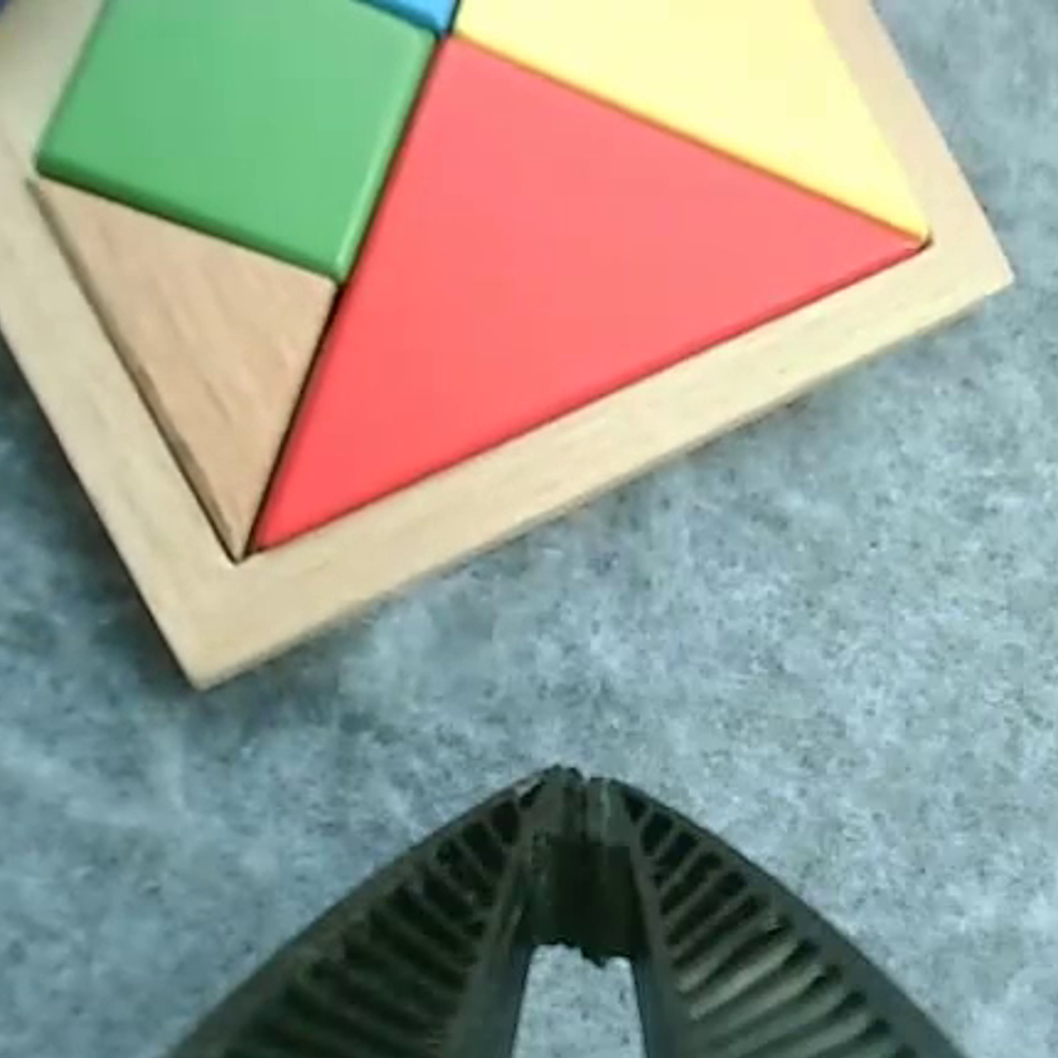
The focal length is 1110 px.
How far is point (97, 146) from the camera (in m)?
0.125
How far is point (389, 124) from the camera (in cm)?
13.4
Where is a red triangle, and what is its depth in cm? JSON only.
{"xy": [562, 247], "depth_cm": 13.8}
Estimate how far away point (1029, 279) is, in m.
0.169
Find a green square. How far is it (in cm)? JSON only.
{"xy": [244, 121], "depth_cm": 12.9}
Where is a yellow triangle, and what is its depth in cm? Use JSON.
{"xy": [741, 75], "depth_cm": 14.9}
